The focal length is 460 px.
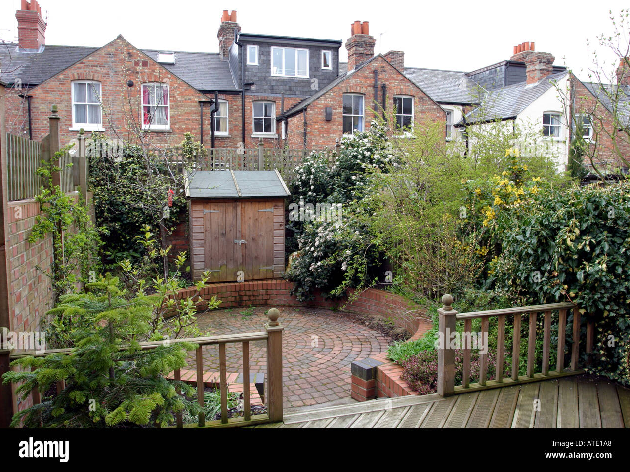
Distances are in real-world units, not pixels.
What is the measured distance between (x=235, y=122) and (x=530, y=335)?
1782 centimetres

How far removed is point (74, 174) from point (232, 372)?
512 cm

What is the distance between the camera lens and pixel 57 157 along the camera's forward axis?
5.17 m

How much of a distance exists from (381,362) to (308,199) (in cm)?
634

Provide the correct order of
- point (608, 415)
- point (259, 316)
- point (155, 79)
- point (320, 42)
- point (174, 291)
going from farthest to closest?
point (320, 42)
point (155, 79)
point (259, 316)
point (174, 291)
point (608, 415)

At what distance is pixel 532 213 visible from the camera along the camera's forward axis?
537 centimetres

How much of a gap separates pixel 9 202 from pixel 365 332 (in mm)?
5361

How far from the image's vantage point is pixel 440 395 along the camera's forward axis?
406cm

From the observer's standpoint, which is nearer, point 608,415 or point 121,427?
point 121,427

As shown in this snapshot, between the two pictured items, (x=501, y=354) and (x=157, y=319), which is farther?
(x=157, y=319)

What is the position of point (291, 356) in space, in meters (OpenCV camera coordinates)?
(-0.33, 1.69, 6.45)

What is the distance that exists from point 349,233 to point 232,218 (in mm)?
2423

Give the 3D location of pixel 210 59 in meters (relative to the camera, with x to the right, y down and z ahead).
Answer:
(-5.06, -8.51, 22.13)

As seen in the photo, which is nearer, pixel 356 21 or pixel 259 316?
pixel 259 316

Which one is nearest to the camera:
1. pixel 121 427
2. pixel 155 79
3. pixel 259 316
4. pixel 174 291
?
pixel 121 427

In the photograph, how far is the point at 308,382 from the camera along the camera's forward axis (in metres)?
5.54

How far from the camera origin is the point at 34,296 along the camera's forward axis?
4306 millimetres

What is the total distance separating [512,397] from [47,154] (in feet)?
17.8

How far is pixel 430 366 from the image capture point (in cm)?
452

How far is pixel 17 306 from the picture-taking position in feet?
12.1

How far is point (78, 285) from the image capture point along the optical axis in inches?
258

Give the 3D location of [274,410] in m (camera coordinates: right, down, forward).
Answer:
(-0.32, 1.37, 3.60)

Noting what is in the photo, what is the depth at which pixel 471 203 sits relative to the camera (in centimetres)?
680
